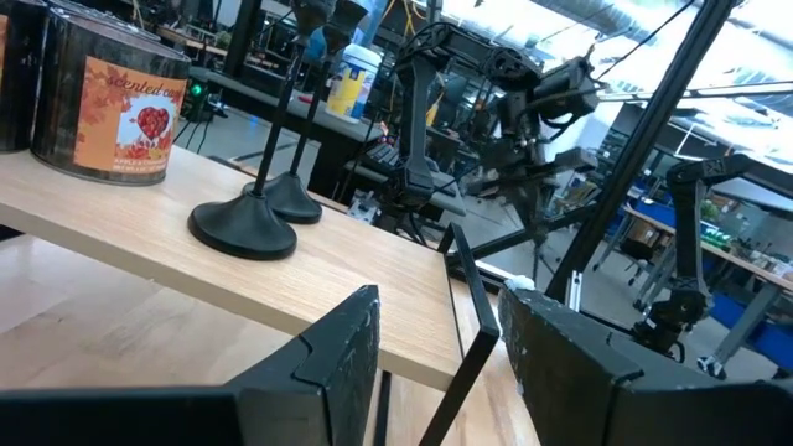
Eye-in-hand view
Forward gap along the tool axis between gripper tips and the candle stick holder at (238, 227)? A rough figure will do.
Approx. 14 centimeters.

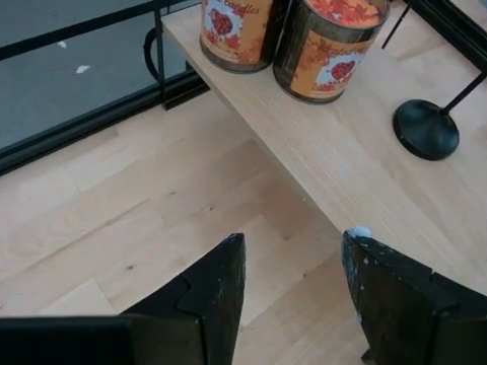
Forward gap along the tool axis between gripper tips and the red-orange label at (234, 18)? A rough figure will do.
Approx. 20 centimeters.

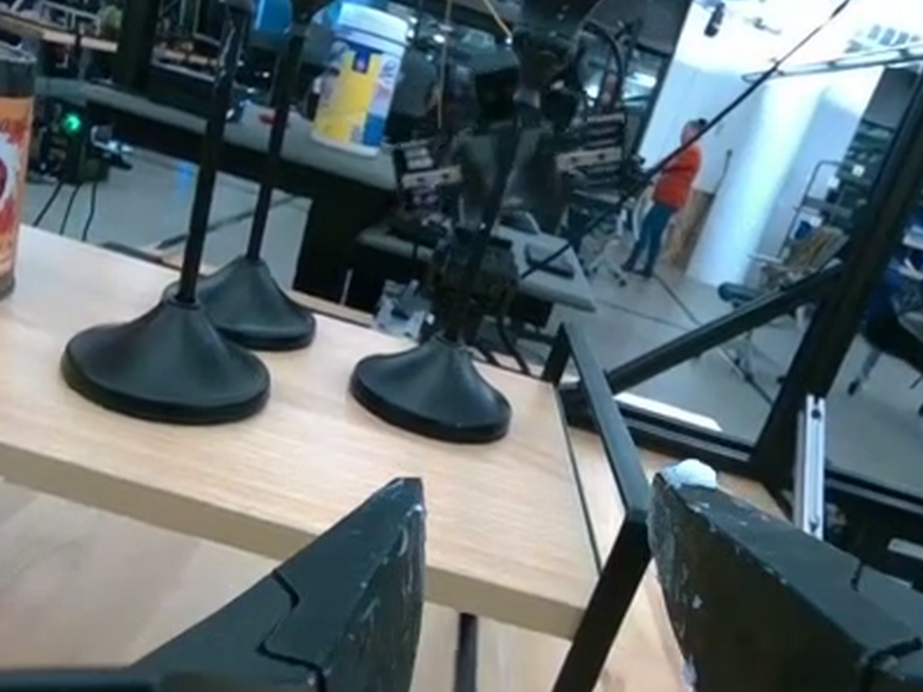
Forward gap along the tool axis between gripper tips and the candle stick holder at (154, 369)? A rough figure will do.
Approx. 14 centimeters.

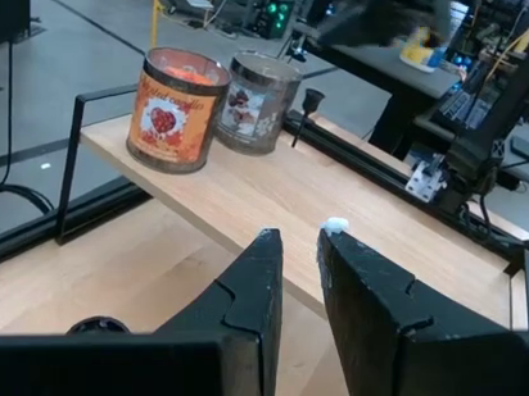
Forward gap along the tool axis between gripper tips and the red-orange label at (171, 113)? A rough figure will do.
Approx. 24 centimeters.

